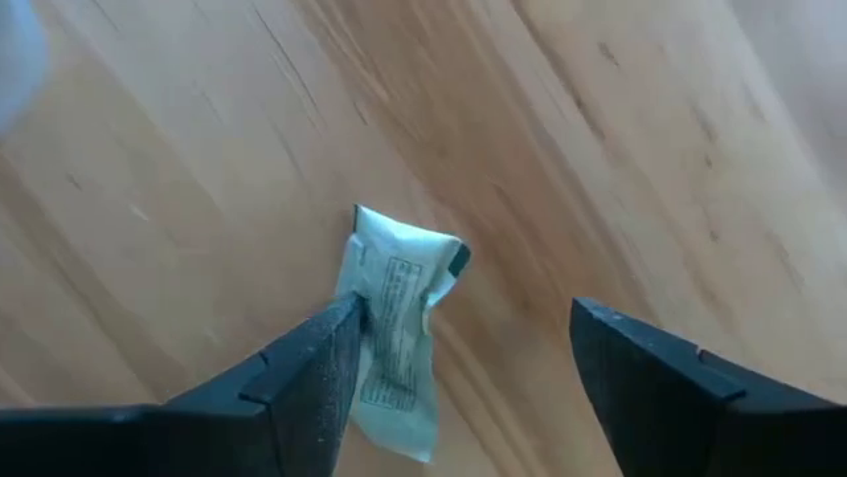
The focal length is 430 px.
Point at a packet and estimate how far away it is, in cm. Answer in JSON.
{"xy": [404, 263], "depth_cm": 10.6}
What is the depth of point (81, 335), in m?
0.109
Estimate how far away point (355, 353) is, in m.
0.100
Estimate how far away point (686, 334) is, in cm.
11.9
